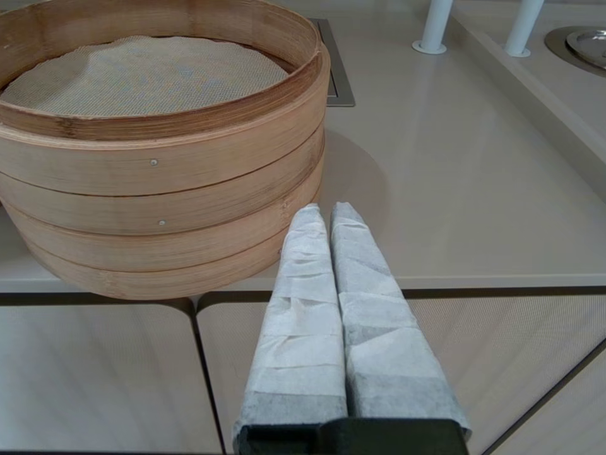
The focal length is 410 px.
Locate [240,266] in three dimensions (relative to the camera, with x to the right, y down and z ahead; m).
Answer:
(-0.050, 0.031, 0.321)

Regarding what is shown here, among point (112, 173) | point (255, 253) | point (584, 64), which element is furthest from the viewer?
point (584, 64)

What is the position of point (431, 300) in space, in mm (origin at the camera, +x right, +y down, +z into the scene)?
(110, 63, 352)

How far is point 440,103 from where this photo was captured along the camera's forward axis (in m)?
0.541

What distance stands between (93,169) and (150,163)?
32 millimetres

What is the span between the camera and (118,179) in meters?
0.234

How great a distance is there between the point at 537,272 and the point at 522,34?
19.71 inches

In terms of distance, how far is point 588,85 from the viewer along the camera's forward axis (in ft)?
2.065

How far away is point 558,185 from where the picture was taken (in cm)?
43.2

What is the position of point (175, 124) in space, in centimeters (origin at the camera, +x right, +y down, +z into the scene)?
(-7.2, -5.8, 22.5)

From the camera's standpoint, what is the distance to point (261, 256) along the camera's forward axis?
327 mm

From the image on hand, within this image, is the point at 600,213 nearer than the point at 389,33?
Yes

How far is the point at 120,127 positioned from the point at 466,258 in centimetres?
29.1

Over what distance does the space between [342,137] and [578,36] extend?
0.623 m

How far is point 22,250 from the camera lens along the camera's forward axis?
13.06 inches

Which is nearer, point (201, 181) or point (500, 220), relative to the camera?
point (201, 181)

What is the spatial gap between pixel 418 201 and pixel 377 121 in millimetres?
147

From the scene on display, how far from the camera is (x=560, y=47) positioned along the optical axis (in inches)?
28.84

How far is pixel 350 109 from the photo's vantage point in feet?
1.717

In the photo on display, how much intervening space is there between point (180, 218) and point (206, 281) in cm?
6.9

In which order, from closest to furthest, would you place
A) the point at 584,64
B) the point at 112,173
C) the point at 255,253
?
the point at 112,173, the point at 255,253, the point at 584,64

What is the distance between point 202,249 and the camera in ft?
0.956

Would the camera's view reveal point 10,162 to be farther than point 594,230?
No
